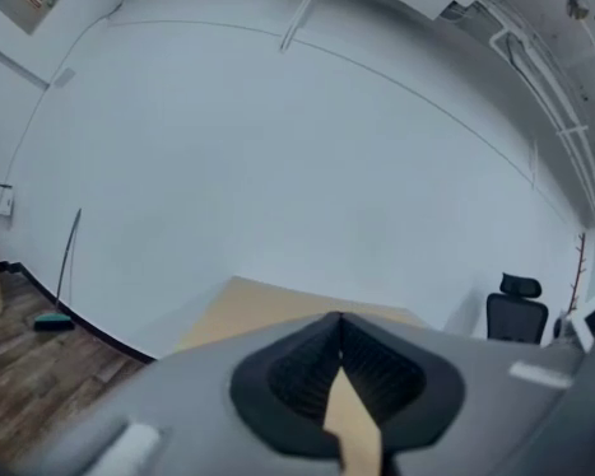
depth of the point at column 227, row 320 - 0.550 m
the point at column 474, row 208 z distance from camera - 1.013 m
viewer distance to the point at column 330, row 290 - 0.975 m
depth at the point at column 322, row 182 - 0.919 m
